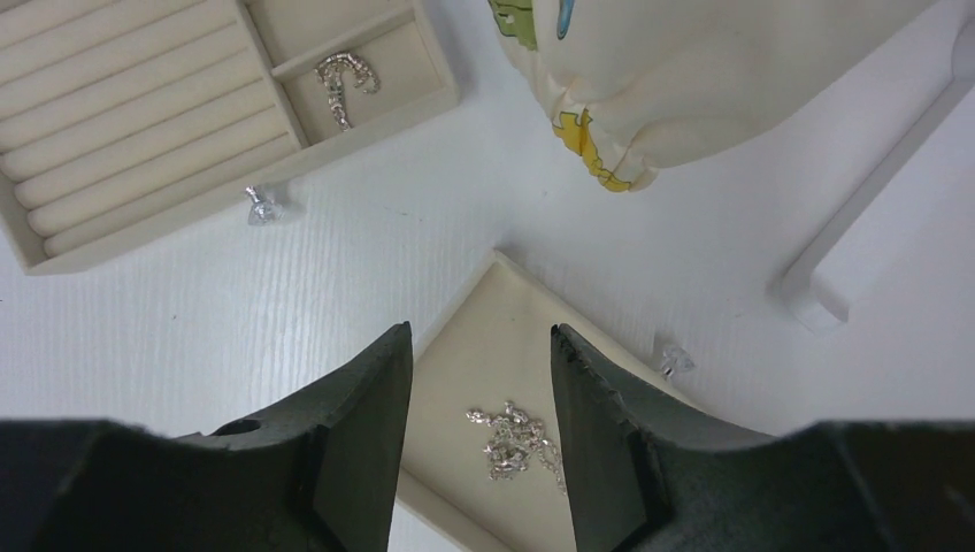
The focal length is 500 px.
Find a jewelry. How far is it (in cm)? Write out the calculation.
Position in the image: (519, 439)
Edge pixels: (490, 462), (550, 440)
Span in the image = sqrt((550 - 490)^2 + (462 - 440)^2) = 64 px
True span: about 3.6 cm
Depth = focal length * true span / span in the image = 500 * 3.6 / 64 = 28.1 cm
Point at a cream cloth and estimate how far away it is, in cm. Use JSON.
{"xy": [665, 77], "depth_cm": 10.3}
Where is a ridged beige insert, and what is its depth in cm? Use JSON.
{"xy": [163, 100], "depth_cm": 24.6}
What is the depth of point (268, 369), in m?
0.273
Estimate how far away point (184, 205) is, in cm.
23.8
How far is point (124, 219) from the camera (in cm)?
25.0
